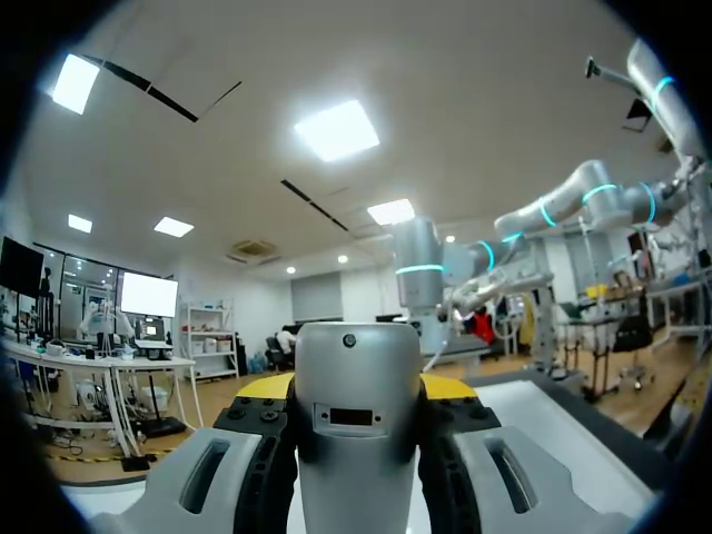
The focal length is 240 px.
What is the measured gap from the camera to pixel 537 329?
1698mm

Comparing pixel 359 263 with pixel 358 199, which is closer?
pixel 358 199

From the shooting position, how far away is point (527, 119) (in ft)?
5.01

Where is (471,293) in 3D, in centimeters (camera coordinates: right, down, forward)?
(81.5, 13.6, 162.2)

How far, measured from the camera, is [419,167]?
2.46 meters

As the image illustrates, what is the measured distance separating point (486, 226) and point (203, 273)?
585.6cm

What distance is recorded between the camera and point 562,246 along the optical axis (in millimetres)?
3853

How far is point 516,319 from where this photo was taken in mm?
3907

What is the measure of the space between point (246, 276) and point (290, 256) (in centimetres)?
134.5

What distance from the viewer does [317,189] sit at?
2.75 m

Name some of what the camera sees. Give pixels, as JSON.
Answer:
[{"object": "probe", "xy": [358, 423]}]

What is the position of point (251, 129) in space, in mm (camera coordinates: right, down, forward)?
(-969, -1286, 1633)

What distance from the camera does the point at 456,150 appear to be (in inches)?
85.02

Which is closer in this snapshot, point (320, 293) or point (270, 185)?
point (270, 185)

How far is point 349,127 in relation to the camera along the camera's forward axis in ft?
5.69

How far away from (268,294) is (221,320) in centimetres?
146.8

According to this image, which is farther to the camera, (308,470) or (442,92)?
(442,92)

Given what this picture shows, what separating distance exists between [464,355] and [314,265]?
4281mm
